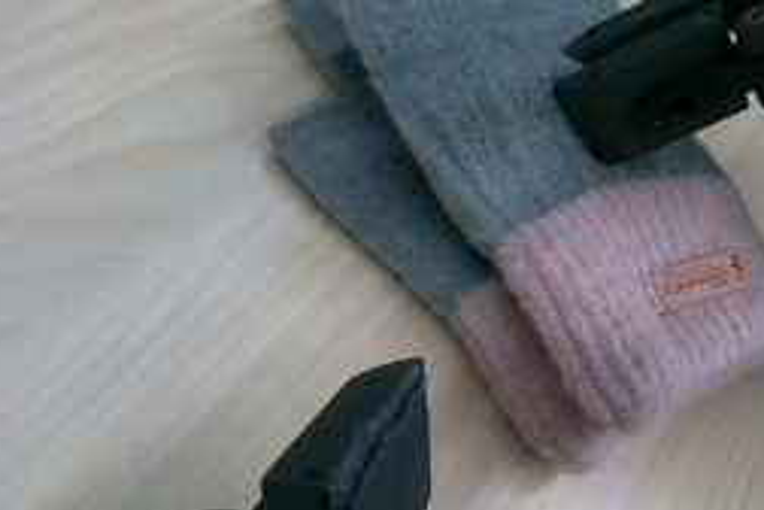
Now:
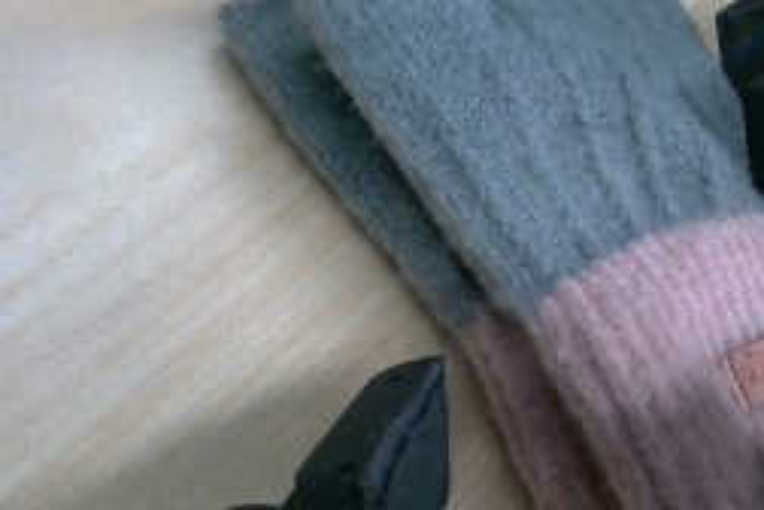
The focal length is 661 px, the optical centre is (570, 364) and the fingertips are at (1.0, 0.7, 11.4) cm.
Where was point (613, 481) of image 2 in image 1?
[564, 370]
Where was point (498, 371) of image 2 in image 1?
[479, 338]
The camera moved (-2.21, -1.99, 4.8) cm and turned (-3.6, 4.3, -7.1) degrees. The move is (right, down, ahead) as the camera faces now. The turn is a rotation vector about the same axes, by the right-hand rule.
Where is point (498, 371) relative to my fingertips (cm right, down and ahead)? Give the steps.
In image 1: (479, 338)
Lens distortion: small
Without the rotation = (479, 338) rotated by (3.6, -4.3, 7.1) degrees = (434, 281)
Shift in y = 281 - 371 = -90 px
Pixels from centre = 281 - 364 = -83 px
Depth = (focal length * move down - pixels from centre * move ahead) / shift = (661 * (-1.99) - (-83) * 4.8) / (-90) = (-1315.39 - (-398.4)) / (-90) = -916.99 / (-90) = 10.2 cm
Right of the camera = (x - centre x) * depth / focal length = (498 - 570) * 10.2 / 661 = -1.1 cm
Down from the camera = (y - centre y) * depth / focal length = (371 - 364) * 10.2 / 661 = 0.1 cm
From the fingertips = (right, down, depth) - fingertips = (-1.1, 0.1, 10.2) - (1.0, 0.7, 11.4) = (-2.1, -0.6, -1.2) cm
Between the fingers? maybe
